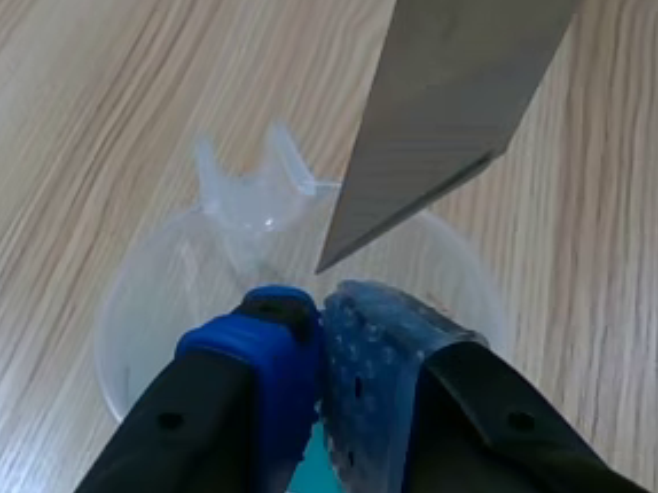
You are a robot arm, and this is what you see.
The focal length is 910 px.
The distance between the lens and the point at (578, 168) is 37.5 centimeters.
From the camera's viewpoint, the farther of the point at (141, 487) and the point at (425, 3) is the point at (425, 3).
Between the point at (138, 163) and the point at (345, 443), the object deeper in the scene is the point at (138, 163).
The camera sees the point at (303, 99) at a depth of 39.1 centimeters.
The distance between the lens and the point at (301, 65) is 40.6 centimeters.
Taking depth into account, the point at (138, 163) and the point at (425, 3) are 26.6 centimeters apart.
